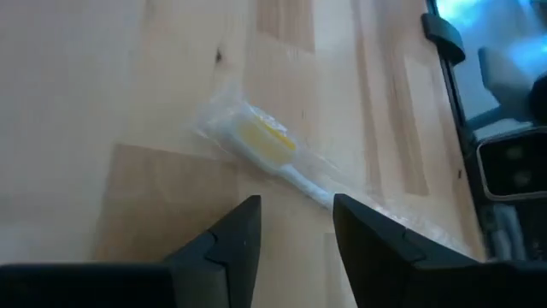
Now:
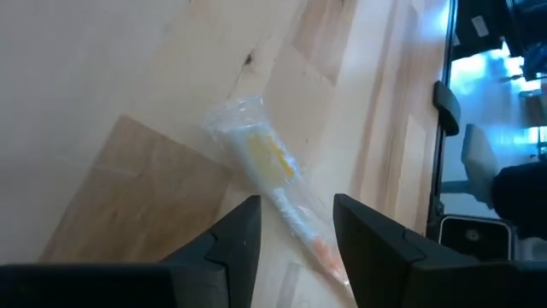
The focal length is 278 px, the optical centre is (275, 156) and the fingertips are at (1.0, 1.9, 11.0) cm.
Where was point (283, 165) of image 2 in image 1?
[282, 140]
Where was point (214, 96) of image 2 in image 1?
[195, 98]
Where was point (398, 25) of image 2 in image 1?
out of view
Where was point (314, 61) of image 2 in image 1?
[284, 37]
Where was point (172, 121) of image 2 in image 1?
[163, 134]
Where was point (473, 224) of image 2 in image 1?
[511, 141]
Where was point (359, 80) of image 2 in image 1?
[339, 47]
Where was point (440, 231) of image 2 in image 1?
[478, 159]
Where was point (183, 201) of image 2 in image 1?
[196, 204]
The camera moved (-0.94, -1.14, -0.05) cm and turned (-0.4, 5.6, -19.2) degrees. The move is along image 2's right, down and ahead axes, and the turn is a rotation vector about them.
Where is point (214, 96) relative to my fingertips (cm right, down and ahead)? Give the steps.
Same point in image 1: (195, 98)
Lens distortion: small
Corrected for the turn = (195, 98) rotated by (0.4, -5.6, 19.2) degrees = (190, 66)
Shift in y = 66 - 96 = -30 px
Pixels from centre = 66 - 156 = -90 px
Depth = (focal length × move down - pixels from centre × move ahead) / shift = (278 × (-1.14) - (-90) × (-0.05)) / (-30) = (-316.92 - 4.5) / (-30) = -321.42 / (-30) = 10.7 cm
Right of the camera = (x - centre x) × depth / focal length = (214 - 275) × 10.7 / 278 = -2.3 cm
Down from the camera = (y - centre y) × depth / focal length = (96 - 156) × 10.7 / 278 = -2.3 cm
From the fingertips = (right, down, depth) - fingertips = (-2.3, -2.3, 10.7) - (1.0, 1.9, 11.0) = (-3.3, -4.2, -0.3) cm
Between the fingers? no
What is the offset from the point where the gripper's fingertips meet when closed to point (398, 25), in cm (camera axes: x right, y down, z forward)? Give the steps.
Same point in image 1: out of view, so can't triangulate
Depth ≈ 22.2 cm
Right of the camera ≈ 10.0 cm
Down from the camera ≈ -10.6 cm
From the fingertips = (right, down, depth) - fingertips = (10.0, -10.6, 22.2) - (1.0, 1.9, 11.0) = (9.0, -12.5, 11.2) cm
Between the fingers? no
